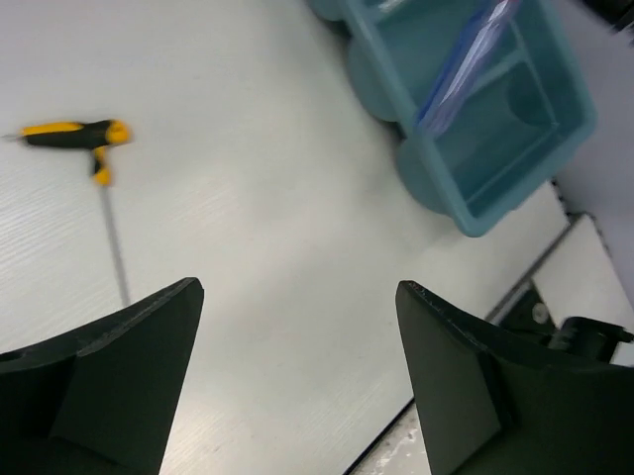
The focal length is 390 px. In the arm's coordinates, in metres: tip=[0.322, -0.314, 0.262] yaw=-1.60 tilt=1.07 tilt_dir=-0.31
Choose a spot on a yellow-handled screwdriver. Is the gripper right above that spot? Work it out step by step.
Yellow-handled screwdriver: pixel (95, 136)
Spot straight below the gripper: (192, 288)
Offset right in the picture ≈ -0.088 m
Offset up in the picture ≈ 0.126 m
Picture right, in the arm's axes = (cos(yaw), sin(yaw)) = (cos(-1.60), sin(-1.60)) = (-0.029, -1.000)
Picture up, in the arm's axes = (-sin(yaw), cos(yaw)) = (1.000, -0.029)
Move = offset right × picture right + offset up × picture up = -0.088 × (-0.029, -1.000) + 0.126 × (1.000, -0.029) = (0.129, 0.084) m
Goal = tip + move = (0.322, -0.314) + (0.129, 0.084) = (0.451, -0.230) m
Distance to move = √(0.129² + 0.084²) = 0.154 m
Lined up (within 0.02 m)? 0.154 ≥ 0.02, so no
